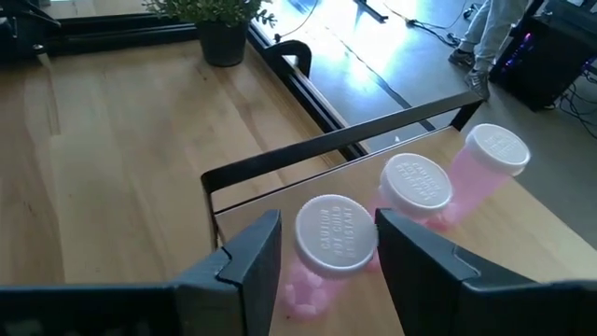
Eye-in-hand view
How far is the red-pink white-capped bottle near (334,227) from me, looking through this camera?
Options: 0.05 meters | 0.03 meters | 0.10 meters
Answer:
0.10 meters
